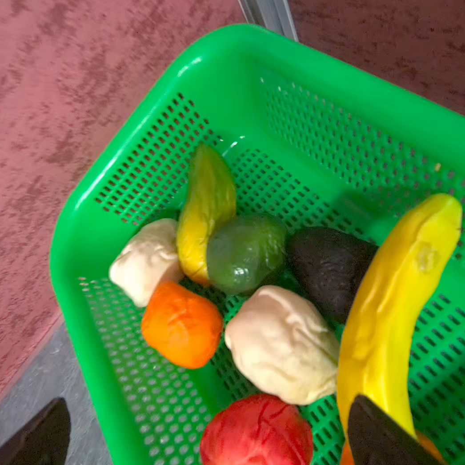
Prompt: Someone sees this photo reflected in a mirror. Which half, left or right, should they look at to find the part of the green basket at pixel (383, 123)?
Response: left

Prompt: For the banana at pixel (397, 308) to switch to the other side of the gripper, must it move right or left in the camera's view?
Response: left

